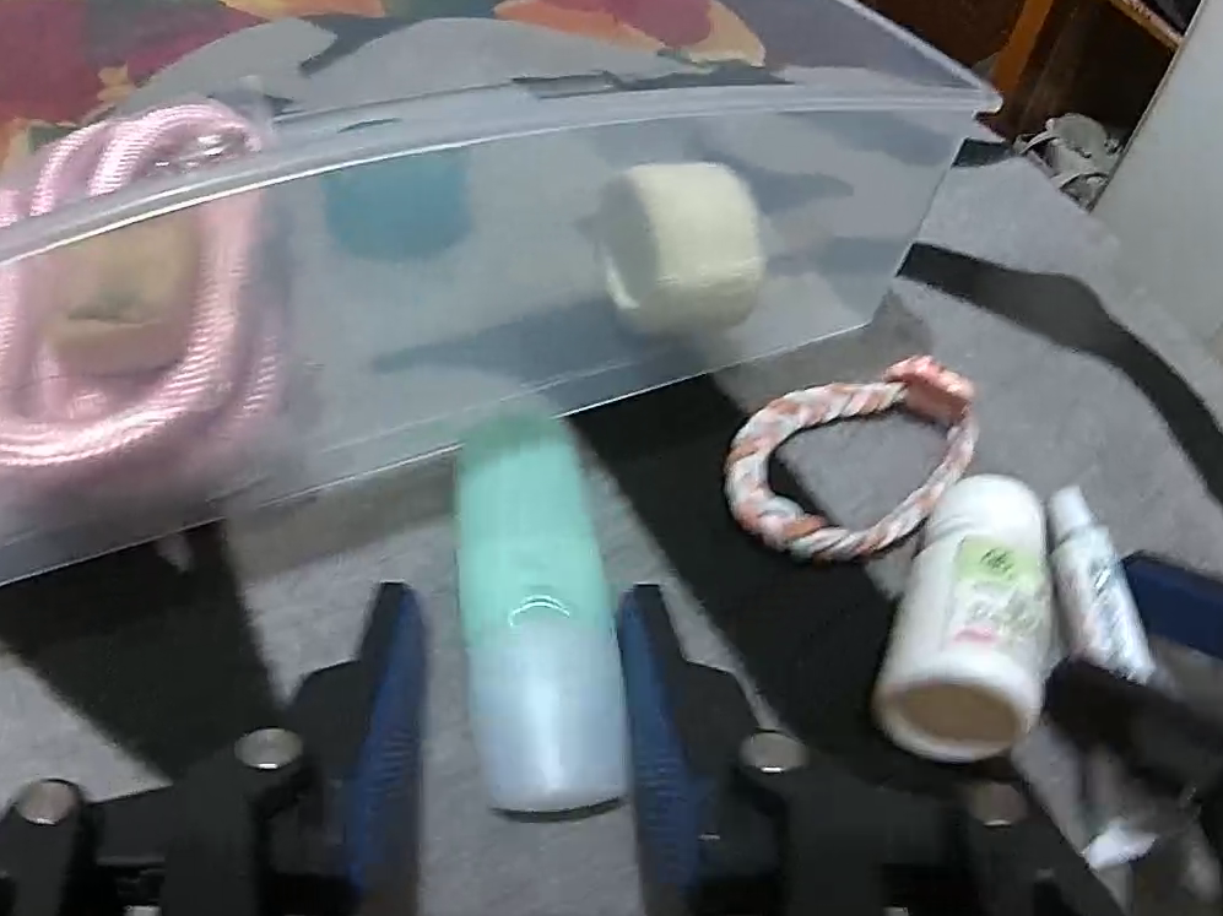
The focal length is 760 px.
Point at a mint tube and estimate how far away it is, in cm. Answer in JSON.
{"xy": [534, 610], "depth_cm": 11.2}
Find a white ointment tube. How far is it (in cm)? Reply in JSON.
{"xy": [1098, 579], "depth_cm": 12.0}
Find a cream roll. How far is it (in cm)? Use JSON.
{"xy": [687, 248], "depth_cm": 13.0}
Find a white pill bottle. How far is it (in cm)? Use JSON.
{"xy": [969, 622], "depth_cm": 10.4}
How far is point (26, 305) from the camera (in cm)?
8.0
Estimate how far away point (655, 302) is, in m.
0.138
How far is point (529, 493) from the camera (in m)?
0.129
